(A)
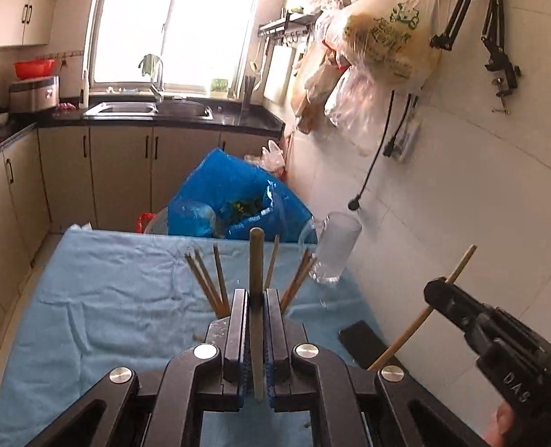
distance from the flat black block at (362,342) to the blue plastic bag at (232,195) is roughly 623 mm
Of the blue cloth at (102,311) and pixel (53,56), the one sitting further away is pixel (53,56).
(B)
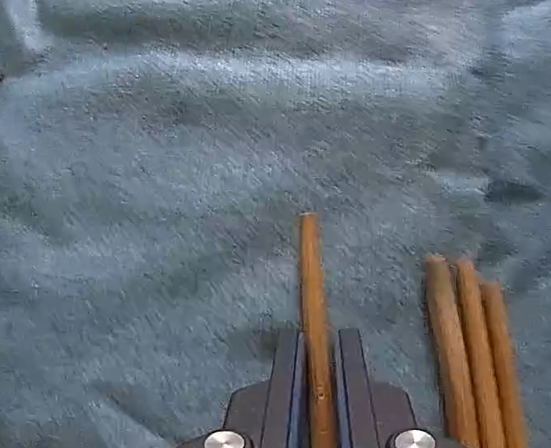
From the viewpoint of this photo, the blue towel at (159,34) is 164 mm away.
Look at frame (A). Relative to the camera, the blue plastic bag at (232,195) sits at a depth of 911 mm.
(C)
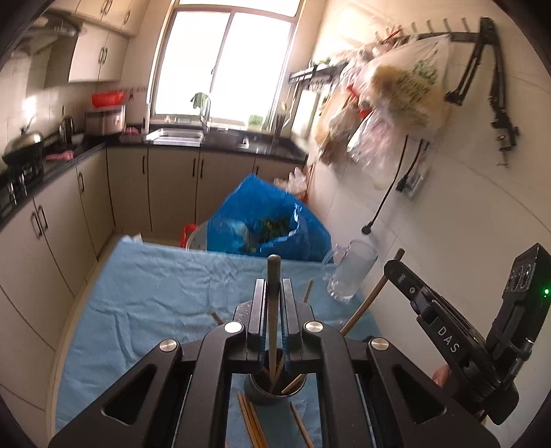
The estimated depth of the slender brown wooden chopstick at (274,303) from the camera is 117 mm.
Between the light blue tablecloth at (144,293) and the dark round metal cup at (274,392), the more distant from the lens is the light blue tablecloth.
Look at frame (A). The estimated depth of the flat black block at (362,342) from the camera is 482 mm.
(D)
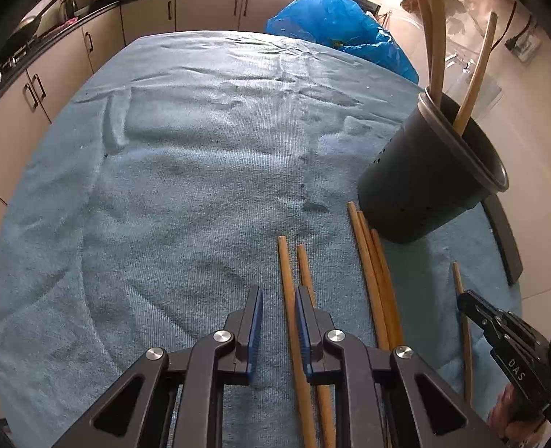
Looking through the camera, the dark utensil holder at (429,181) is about 105 mm away.
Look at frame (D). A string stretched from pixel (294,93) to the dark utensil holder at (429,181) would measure 178 mm.
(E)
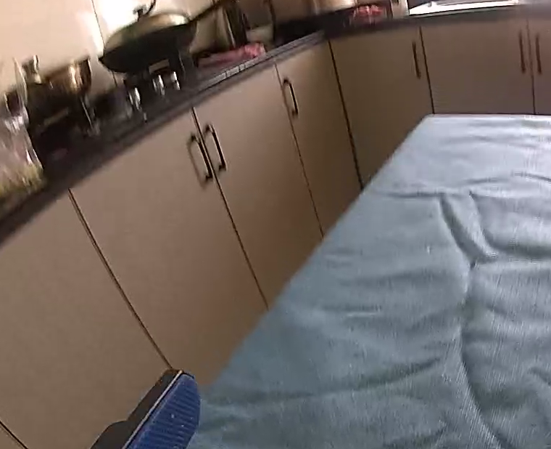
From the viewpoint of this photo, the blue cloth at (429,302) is 291 mm away.
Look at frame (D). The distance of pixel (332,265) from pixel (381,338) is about 63 mm.
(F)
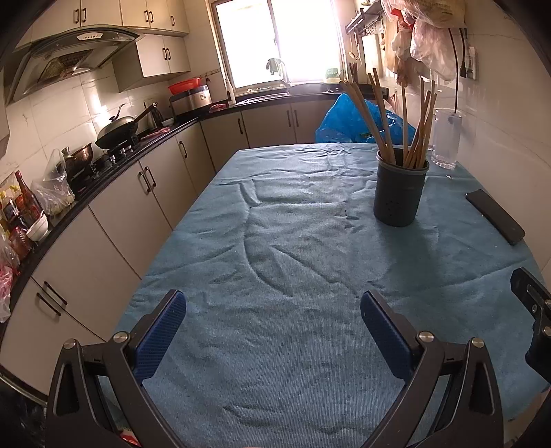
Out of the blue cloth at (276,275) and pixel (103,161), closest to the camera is the blue cloth at (276,275).
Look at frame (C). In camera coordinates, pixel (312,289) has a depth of 542 mm.
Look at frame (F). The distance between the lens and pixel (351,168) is 448 mm.
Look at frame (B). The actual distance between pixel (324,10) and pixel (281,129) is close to 52 mm.
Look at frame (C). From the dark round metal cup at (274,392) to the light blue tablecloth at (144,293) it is 337 mm.
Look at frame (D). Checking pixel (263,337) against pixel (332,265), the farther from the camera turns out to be pixel (332,265).
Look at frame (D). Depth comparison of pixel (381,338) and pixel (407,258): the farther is pixel (407,258).
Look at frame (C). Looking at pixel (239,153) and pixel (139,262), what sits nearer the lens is pixel (139,262).
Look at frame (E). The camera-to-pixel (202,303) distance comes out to 1126 mm.
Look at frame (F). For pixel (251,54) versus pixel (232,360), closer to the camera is pixel (232,360).
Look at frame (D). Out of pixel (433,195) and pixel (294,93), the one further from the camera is pixel (294,93).
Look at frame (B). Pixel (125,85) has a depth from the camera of 157 mm.
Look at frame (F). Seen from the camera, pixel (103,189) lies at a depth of 691 mm.
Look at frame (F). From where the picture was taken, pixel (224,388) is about 157 mm away.
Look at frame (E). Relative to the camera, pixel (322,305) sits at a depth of 325 mm.
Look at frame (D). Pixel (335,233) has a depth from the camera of 154 mm.
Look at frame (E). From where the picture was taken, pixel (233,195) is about 1210 mm away.
